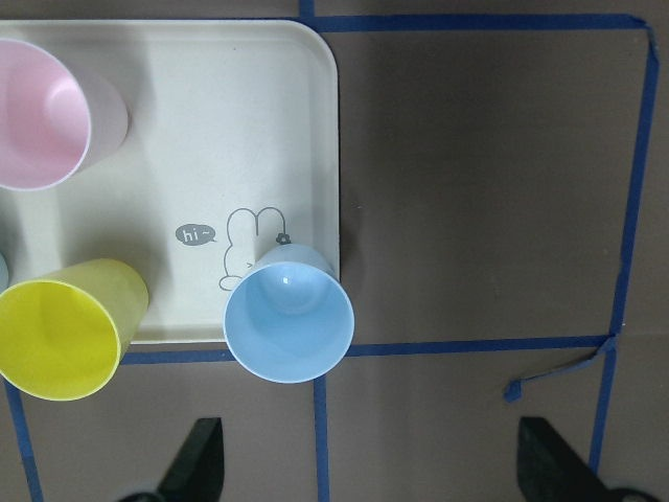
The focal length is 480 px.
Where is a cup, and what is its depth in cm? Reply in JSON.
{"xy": [70, 319], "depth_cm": 33.2}
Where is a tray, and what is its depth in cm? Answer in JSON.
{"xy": [222, 175], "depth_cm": 34.1}
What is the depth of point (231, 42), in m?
0.316
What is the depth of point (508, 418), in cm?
40.9
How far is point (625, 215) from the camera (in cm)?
36.5
